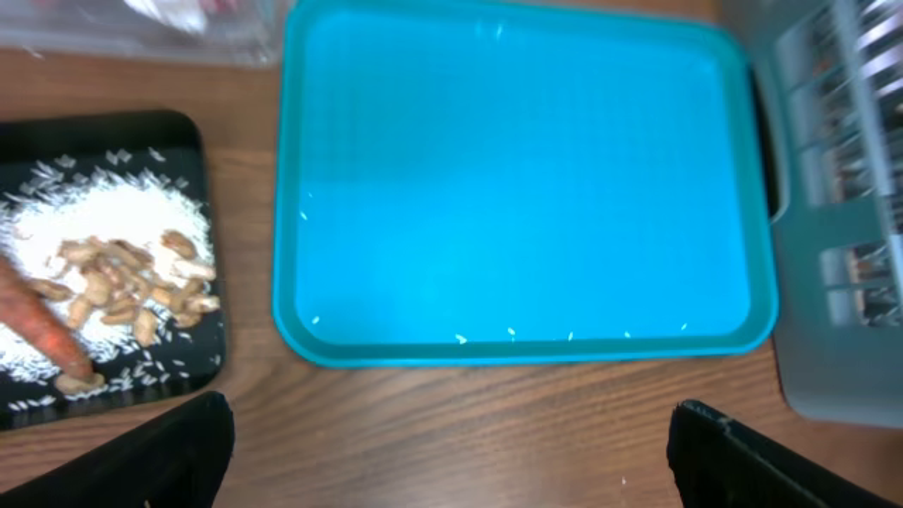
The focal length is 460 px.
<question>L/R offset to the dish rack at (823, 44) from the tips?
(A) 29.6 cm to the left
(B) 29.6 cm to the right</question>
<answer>B</answer>
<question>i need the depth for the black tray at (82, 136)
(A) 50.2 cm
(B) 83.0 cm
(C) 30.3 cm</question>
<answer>C</answer>
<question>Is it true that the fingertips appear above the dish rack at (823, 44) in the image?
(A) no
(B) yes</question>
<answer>A</answer>
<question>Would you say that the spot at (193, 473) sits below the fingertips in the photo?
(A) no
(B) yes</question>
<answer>B</answer>
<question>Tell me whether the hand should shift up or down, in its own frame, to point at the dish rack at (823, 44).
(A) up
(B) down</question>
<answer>A</answer>
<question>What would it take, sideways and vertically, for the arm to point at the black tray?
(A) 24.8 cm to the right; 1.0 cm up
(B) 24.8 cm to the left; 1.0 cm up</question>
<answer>B</answer>
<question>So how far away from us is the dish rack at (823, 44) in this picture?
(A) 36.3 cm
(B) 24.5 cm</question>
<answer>A</answer>
